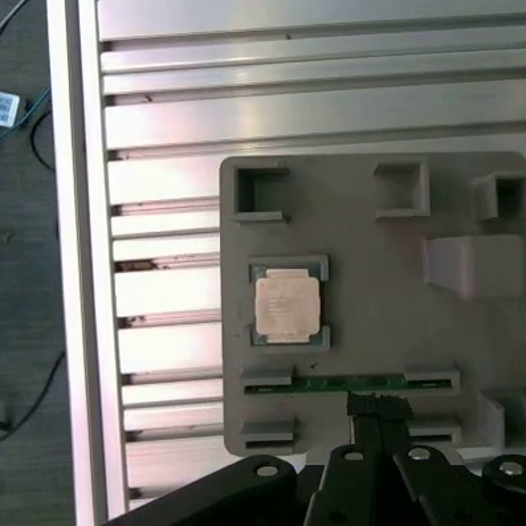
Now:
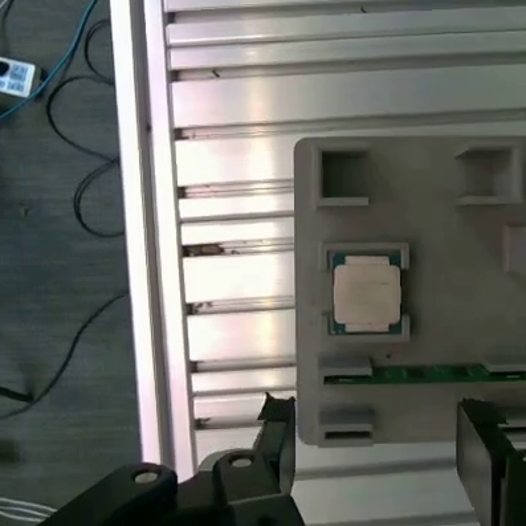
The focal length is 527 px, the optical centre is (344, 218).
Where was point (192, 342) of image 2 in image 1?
[124, 355]
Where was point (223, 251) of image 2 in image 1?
[155, 266]
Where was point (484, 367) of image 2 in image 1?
[403, 376]
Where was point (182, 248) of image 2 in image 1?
[114, 264]
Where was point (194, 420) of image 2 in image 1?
[125, 433]
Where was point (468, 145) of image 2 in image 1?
[378, 161]
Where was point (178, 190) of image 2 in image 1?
[111, 208]
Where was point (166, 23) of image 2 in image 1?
[101, 51]
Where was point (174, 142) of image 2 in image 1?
[107, 163]
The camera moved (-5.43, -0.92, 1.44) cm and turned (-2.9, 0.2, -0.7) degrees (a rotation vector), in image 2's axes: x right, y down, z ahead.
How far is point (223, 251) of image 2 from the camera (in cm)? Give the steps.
In image 1: (155, 266)
Lens distortion: small
Without the rotation = (155, 266) rotated by (2.9, -0.2, 0.7) degrees = (153, 237)
Shift in x = 153 − 223 = -70 px
Pixels from centre = 153 − 344 = -191 px
Depth = (focal length × move right − pixels from centre × move ahead) / shift = (527 × (-5.43) − (-191) × 1.44) / (-70) = (-2861.61 − (-275.04)) / (-70) = -2586.57 / (-70) = 37.0 cm
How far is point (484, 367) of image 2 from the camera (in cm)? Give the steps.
In image 1: (403, 376)
Lens distortion: small
Without the rotation = (403, 376) rotated by (2.9, -0.2, 0.7) degrees = (399, 348)
Shift in x = 399 − 484 = -85 px
Pixels from centre = 399 − 344 = 55 px
Depth = (focal length × move right − pixels from centre × move ahead) / shift = (527 × (-5.43) − 55 × 1.44) / (-85) = (-2861.61 − 79.2) / (-85) = -2940.81 / (-85) = 34.6 cm
